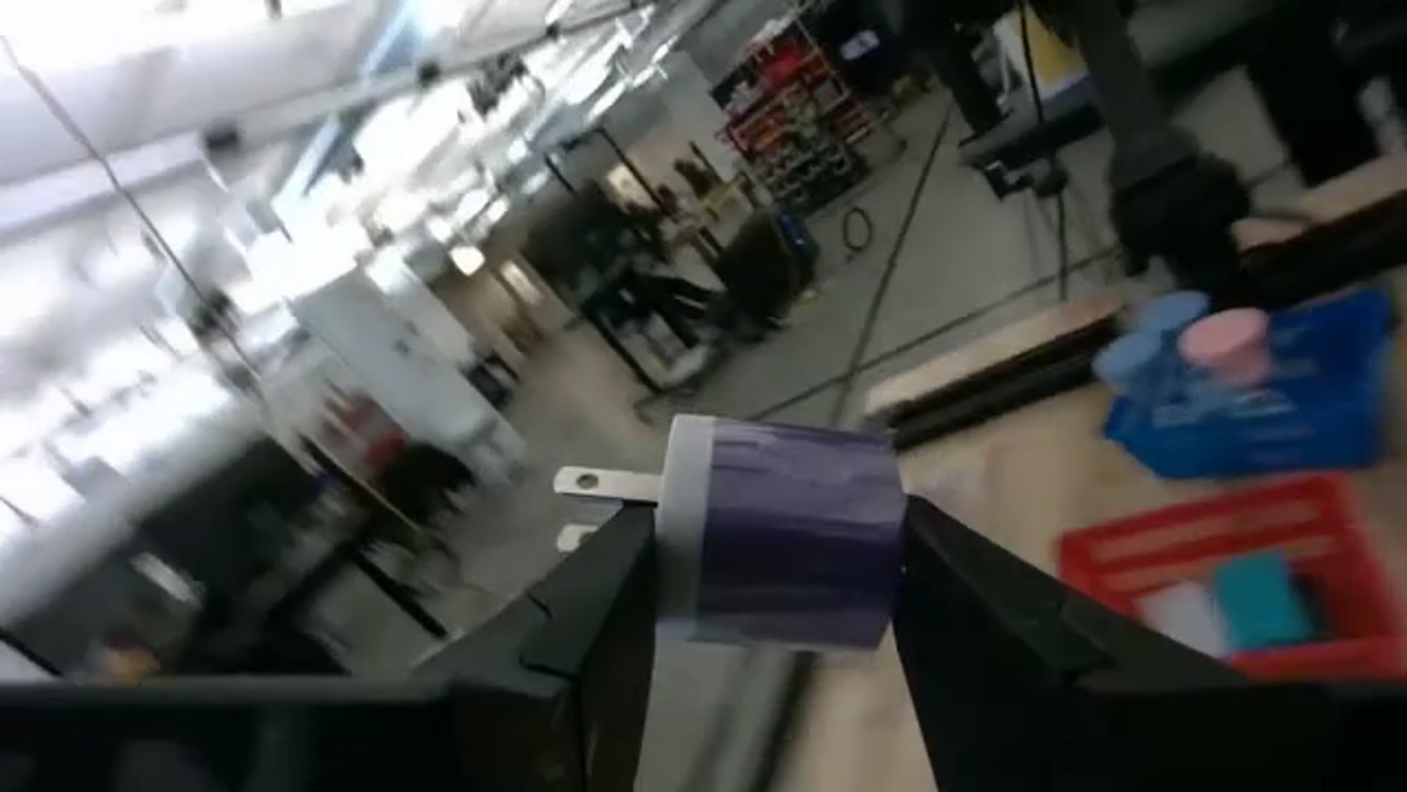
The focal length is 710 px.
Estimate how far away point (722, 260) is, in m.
4.474
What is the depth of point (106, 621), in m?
2.970
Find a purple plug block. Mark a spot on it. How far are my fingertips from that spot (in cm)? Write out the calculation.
Where the fingertips would meet: at (775, 527), depth ≈ 11.0 cm
Purple plug block: at (785, 535), depth ≈ 9.1 cm
Forward = object depth - fingertip depth = 9.1 - 11.0 = -1.9 cm
Right of the fingertips ≈ 0.0 cm
Down from the fingertips ≈ -0.2 cm
Straight-line distance = √(forward² + right² + down²) = √((-1.9)² + 0.0² + (-0.2)²) = 1.9 cm
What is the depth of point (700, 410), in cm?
425.6
